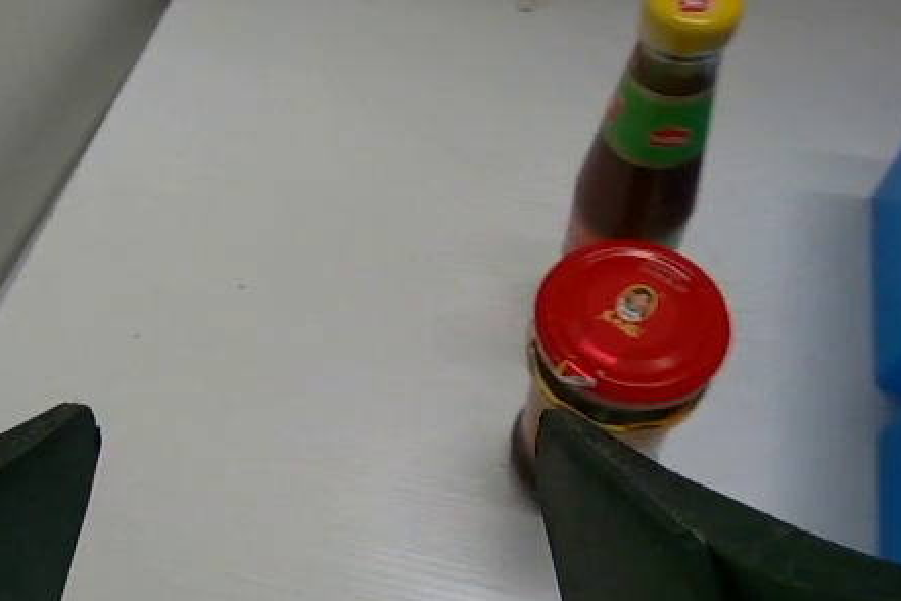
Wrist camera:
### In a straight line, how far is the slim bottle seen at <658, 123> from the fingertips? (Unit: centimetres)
21.8

